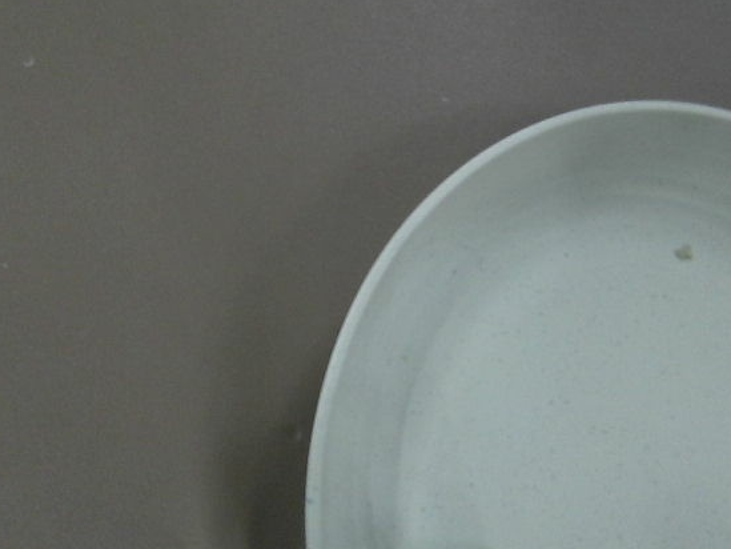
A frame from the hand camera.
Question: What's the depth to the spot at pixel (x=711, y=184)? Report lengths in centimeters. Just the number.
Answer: 18

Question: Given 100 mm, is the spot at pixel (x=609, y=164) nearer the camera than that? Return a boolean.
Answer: false

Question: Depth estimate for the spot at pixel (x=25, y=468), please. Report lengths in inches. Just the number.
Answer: 6

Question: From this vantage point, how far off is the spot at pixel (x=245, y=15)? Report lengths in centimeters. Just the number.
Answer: 18

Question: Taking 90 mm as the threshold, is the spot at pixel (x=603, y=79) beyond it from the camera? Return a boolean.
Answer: true

